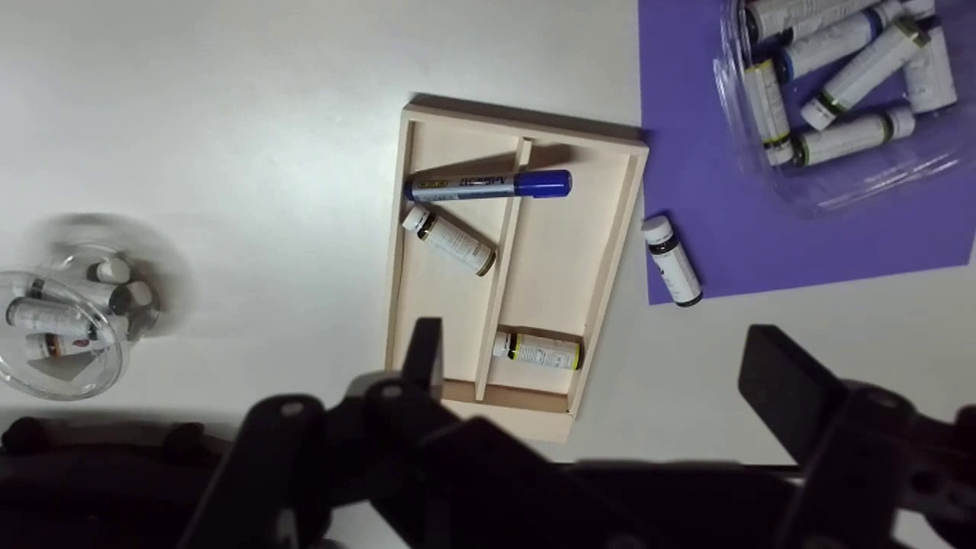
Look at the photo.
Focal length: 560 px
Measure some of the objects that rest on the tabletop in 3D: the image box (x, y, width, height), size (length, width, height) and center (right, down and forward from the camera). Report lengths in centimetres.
1. clear plastic cup: [42, 242, 118, 100], [10.1, 5.1, 3.3], [-33.0, 0.9, 48.0] cm

